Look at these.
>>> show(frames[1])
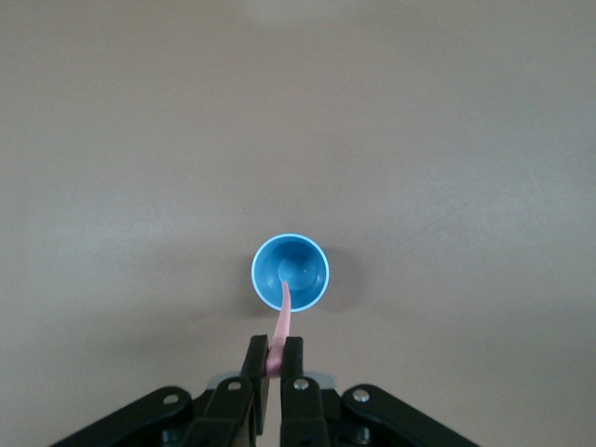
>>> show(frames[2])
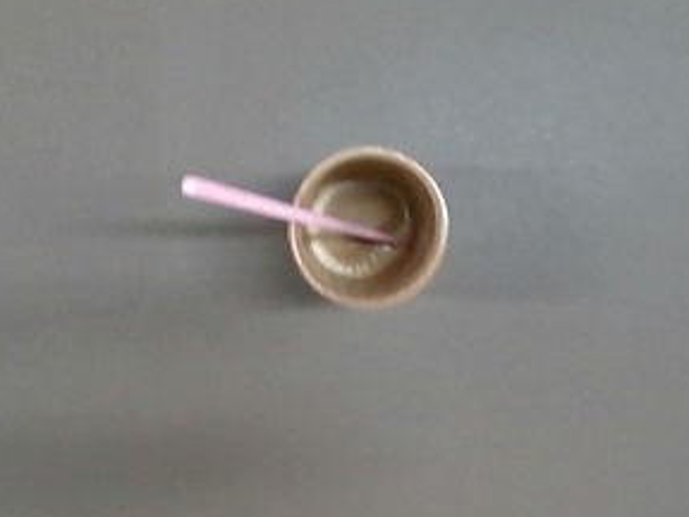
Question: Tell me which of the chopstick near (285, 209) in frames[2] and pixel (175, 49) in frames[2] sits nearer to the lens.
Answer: The chopstick near (285, 209) in frames[2]

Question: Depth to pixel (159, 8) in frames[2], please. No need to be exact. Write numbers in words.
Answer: Fifty-eight centimetres

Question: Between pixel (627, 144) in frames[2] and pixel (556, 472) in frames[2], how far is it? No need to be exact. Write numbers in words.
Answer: Twenty-two centimetres

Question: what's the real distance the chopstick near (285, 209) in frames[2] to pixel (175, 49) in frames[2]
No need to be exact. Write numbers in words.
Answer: Seventeen centimetres

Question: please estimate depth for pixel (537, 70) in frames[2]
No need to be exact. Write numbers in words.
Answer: Fifty-nine centimetres

